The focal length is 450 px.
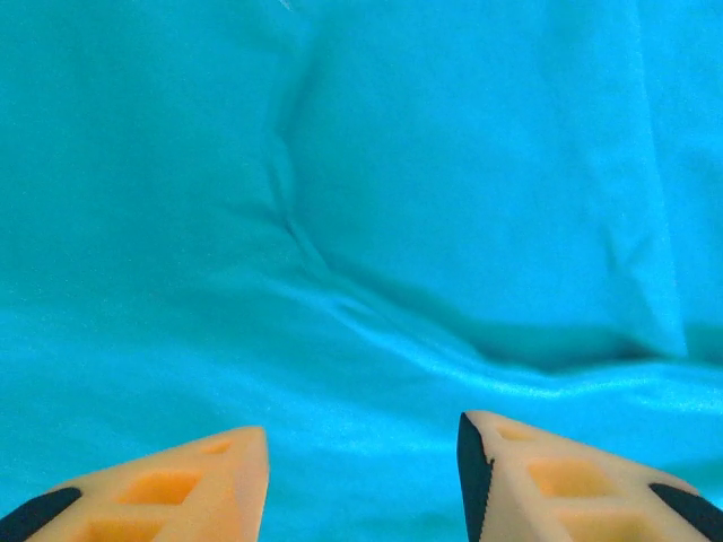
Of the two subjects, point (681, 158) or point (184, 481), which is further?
point (681, 158)

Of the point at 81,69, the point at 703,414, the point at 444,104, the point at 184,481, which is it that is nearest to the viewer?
the point at 184,481

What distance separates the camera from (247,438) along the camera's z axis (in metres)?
0.082

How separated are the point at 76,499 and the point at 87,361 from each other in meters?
0.061

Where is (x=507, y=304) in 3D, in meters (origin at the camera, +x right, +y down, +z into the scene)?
(0.050, 0.011, 0.147)

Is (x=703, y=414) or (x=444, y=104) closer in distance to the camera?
(x=444, y=104)

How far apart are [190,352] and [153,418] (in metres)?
0.021

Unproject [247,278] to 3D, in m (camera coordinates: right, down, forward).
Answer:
(-0.030, 0.002, 0.123)

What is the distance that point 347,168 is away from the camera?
4.97 inches

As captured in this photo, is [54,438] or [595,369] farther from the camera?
[595,369]

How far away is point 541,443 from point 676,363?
13.4 centimetres

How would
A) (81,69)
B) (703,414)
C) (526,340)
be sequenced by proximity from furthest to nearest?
(703,414) → (526,340) → (81,69)

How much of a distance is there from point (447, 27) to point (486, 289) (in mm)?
79

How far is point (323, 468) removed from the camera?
13.9cm

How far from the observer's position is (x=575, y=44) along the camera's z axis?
0.136 metres

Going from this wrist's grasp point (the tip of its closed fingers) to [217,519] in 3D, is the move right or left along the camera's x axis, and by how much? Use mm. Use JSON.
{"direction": "left", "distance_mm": 21}

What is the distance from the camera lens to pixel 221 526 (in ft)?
0.216

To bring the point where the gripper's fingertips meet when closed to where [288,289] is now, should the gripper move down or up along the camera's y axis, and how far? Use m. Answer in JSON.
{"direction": "up", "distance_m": 0.030}

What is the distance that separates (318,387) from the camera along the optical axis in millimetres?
134

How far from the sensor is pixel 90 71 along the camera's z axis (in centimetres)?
10.7

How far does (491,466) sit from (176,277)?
0.089 meters

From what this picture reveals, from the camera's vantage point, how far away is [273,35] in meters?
0.117

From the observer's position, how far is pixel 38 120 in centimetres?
10.6

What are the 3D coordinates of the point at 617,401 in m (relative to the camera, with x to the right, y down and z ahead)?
(0.099, 0.049, 0.167)

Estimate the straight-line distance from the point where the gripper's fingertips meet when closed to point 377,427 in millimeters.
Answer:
52

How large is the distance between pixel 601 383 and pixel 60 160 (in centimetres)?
18.5

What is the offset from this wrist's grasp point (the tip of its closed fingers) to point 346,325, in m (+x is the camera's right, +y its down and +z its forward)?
(-0.004, -0.019, 0.039)
